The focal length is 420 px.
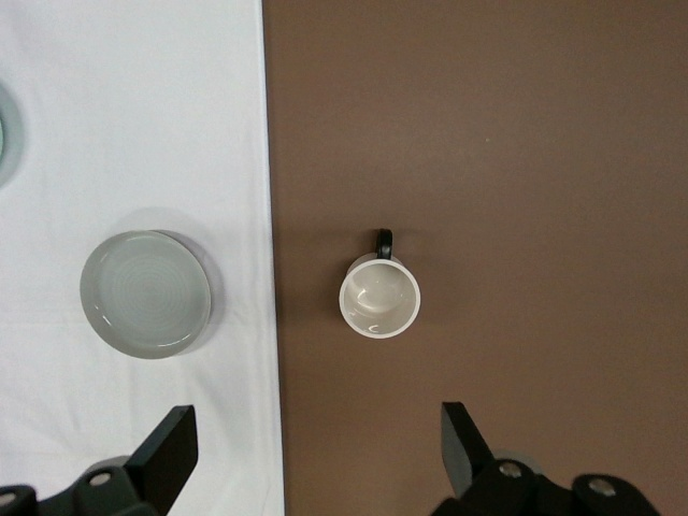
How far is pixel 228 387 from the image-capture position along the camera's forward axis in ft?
1.990

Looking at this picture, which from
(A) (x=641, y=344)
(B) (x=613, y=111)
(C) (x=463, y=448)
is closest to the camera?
(C) (x=463, y=448)

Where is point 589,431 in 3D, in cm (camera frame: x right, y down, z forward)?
(34.7, 24.6, 58.9)

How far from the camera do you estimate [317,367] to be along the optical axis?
0.596 meters

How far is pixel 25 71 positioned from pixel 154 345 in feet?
1.320

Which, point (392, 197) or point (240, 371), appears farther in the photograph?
point (240, 371)

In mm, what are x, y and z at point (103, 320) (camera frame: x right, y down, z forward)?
(-347, 87, 590)

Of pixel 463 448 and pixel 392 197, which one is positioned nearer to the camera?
pixel 463 448

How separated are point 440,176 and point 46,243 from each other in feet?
1.819

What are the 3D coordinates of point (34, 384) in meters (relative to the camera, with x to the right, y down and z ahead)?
(-0.472, 0.189, 0.623)

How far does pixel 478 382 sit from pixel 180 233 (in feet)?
1.528

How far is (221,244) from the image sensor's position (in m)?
0.570

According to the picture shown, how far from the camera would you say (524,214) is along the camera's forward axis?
54.3 cm

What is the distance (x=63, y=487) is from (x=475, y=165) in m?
0.789

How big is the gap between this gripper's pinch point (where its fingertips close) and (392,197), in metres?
0.417

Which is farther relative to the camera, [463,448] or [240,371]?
[240,371]

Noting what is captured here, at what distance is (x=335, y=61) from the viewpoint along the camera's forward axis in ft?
1.715

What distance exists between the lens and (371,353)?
0.588 metres

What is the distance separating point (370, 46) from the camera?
0.518 m

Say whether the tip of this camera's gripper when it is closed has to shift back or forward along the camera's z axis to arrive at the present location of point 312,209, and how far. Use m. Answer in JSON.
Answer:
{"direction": "forward", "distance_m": 0.394}

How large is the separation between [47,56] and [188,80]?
7.43 inches

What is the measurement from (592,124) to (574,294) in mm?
220

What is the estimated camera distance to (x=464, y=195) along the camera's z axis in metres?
0.544

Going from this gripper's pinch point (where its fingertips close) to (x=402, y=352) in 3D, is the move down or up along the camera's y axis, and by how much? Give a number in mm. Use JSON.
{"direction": "down", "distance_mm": 70}

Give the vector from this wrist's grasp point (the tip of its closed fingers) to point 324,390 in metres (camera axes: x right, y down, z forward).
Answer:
(-0.022, 0.130, 0.437)

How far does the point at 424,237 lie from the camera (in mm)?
556

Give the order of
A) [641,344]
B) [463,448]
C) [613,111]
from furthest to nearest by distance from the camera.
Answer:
[641,344] → [613,111] → [463,448]
